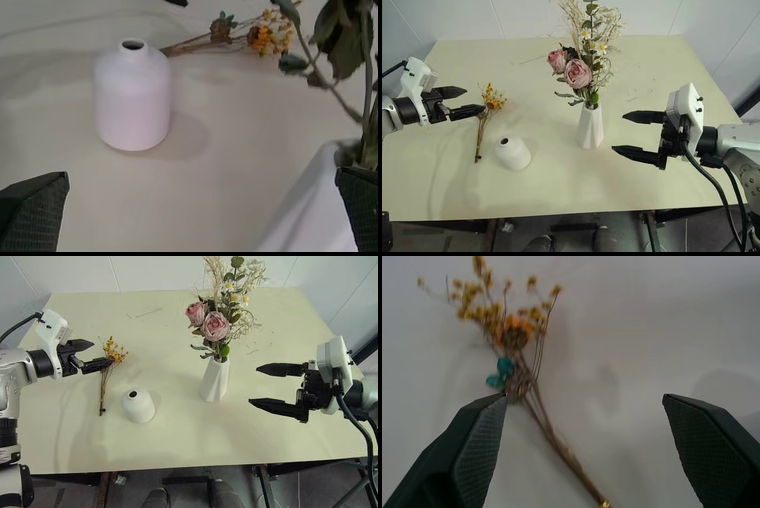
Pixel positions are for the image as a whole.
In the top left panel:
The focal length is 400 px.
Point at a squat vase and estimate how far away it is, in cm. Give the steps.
Location: (131, 96)
Edge pixels: (133, 40), (133, 151)
Size in the image = 151 - 40 = 111 px
True size ≈ 10.4 cm
Distance = focal length × true size / size in the image = 400 × 10.4 / 111 = 37.5 cm
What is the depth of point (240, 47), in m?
0.541
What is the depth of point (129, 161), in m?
0.402
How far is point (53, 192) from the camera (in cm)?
9.3
